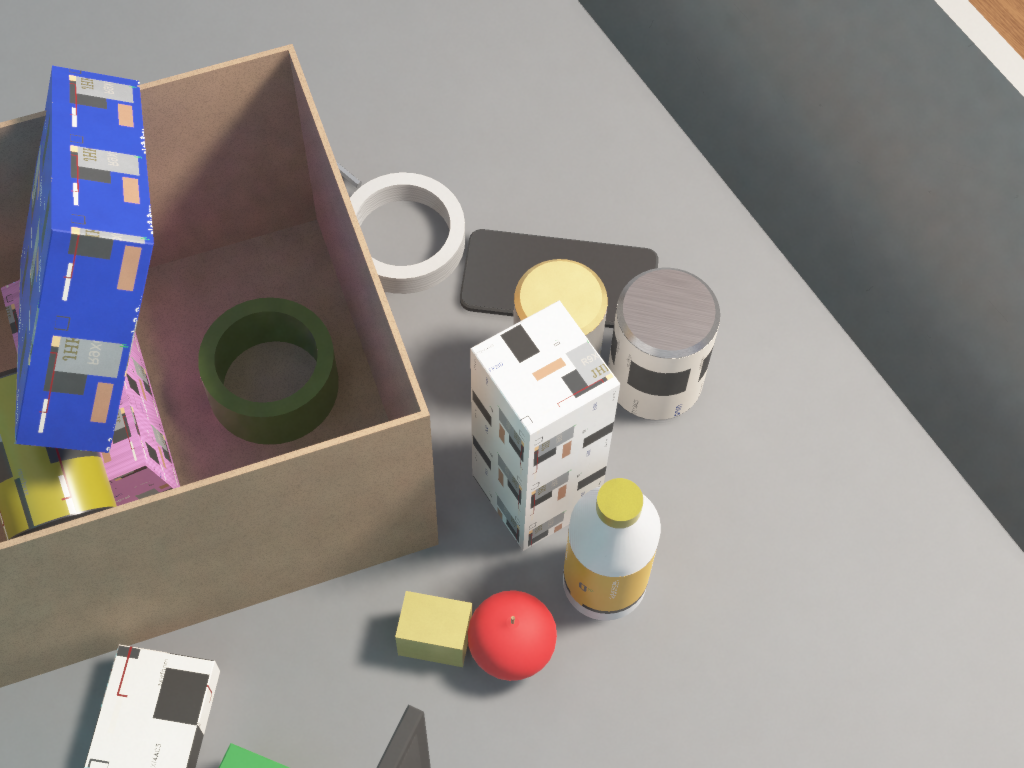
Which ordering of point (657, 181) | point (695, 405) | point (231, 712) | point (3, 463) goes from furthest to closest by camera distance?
point (657, 181) → point (695, 405) → point (231, 712) → point (3, 463)

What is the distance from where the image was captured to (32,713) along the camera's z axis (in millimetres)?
1142

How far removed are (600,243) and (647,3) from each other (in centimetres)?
34.4

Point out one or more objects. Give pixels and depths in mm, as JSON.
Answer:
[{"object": "box", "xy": [540, 421], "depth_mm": 1024}]

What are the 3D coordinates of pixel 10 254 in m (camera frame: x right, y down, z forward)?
(-0.373, -0.096, 1.222)

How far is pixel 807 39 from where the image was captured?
4.336ft

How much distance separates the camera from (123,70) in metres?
1.390

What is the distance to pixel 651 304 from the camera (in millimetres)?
1170

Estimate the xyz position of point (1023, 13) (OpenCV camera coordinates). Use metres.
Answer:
(0.784, -0.568, 2.519)

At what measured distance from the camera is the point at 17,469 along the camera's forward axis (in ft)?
3.515

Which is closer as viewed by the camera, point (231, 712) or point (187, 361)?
point (231, 712)

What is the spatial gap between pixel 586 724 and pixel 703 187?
0.458 metres

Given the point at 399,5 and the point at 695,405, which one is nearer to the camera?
the point at 695,405

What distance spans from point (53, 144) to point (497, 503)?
1.326ft

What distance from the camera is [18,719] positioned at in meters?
1.140

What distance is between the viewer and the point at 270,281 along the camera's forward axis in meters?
1.297

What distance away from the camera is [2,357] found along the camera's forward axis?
126.3cm

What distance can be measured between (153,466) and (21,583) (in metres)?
0.162
